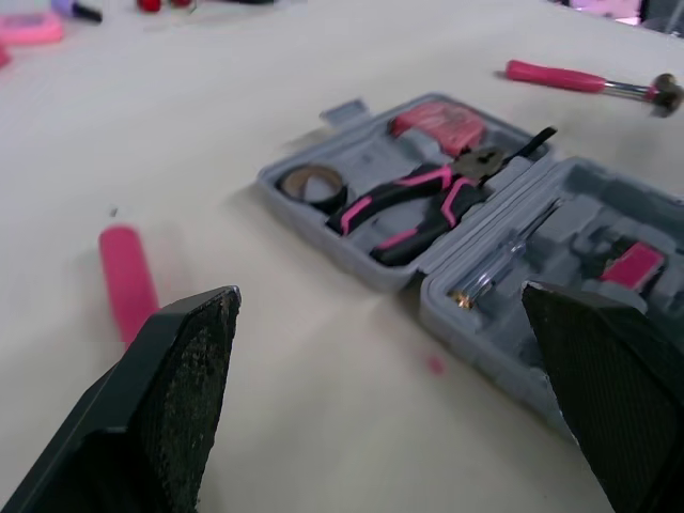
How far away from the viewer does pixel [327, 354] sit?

186 millimeters

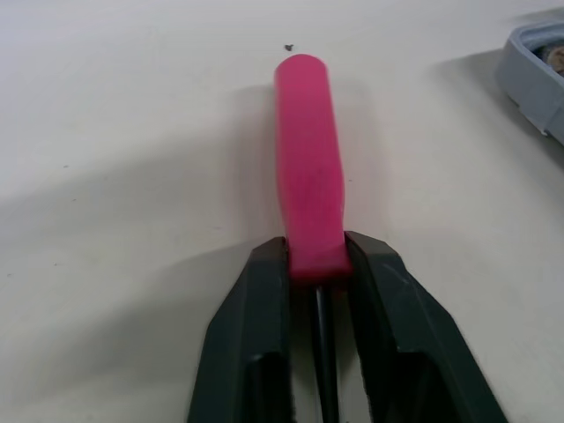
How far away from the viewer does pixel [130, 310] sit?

93 millimeters

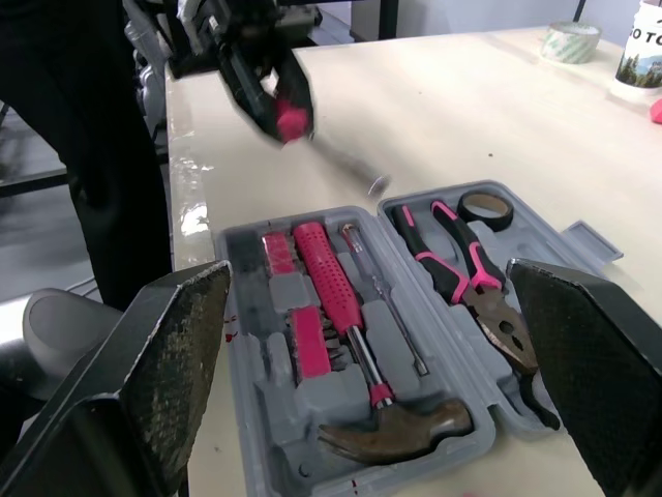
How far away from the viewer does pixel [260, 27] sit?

246 millimeters

